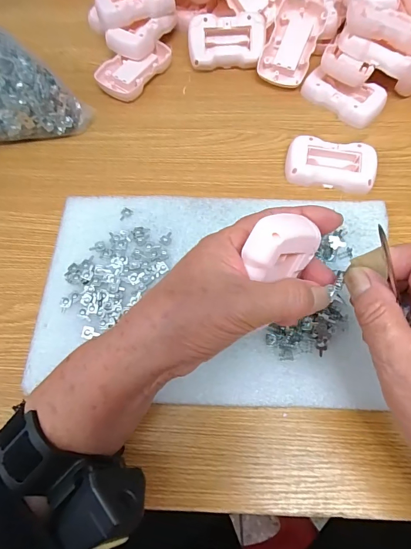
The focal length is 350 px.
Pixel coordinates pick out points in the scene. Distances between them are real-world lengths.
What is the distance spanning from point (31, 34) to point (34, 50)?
0.038 meters

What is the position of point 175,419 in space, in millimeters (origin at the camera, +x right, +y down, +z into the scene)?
(-24, 114, 277)

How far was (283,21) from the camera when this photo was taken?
0.397 meters

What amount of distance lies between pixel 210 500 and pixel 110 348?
148 millimetres

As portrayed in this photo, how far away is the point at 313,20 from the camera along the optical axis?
0.391m

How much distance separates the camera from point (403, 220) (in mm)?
341

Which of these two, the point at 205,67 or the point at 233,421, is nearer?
the point at 233,421

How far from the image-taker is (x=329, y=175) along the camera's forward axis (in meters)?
0.347

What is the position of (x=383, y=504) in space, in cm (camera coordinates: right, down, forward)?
(12.9, 16.6, 25.6)

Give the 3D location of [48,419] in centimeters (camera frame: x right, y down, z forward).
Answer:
(-8.8, 8.1, 19.9)

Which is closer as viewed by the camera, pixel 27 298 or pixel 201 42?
pixel 27 298

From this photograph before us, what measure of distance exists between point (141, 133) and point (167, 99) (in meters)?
0.055

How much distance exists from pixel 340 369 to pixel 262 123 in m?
0.269

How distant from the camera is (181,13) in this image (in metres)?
0.439

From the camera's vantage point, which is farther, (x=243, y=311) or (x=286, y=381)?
(x=286, y=381)

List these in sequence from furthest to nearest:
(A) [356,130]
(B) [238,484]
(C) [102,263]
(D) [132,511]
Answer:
(A) [356,130]
(C) [102,263]
(B) [238,484]
(D) [132,511]

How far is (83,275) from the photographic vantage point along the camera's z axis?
31.6cm

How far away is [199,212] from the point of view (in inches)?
13.41

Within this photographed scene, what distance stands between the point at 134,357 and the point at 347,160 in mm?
289

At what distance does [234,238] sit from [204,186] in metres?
0.155

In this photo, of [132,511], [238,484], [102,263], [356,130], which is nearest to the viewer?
[132,511]

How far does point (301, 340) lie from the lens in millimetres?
285

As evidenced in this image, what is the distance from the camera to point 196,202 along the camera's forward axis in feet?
1.134
